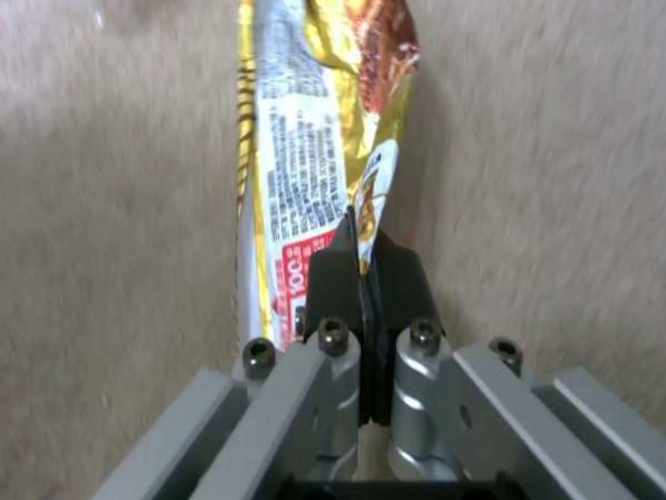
Can you tell how far pixel (335,397) is from the camera? [cm]
8.9

Which one is closer to the lens, pixel (33,41) or pixel (190,127), in this image?
pixel (190,127)

Given 10 cm, is pixel (255,37) nearer the camera than that? Yes or no?
No

Estimate how far from the lens pixel (126,317) is. [cm]
15.7

Need depth of pixel (253,247) from the camera. [cm]
14.7

what is distance of pixel (404,66) to the camera
[cm]
13.6

How distant is pixel (253,247) from pixel (255,37)? [cm]
7.3

Between pixel (335,397) and pixel (190,127), how far is it? [cm]
15.4

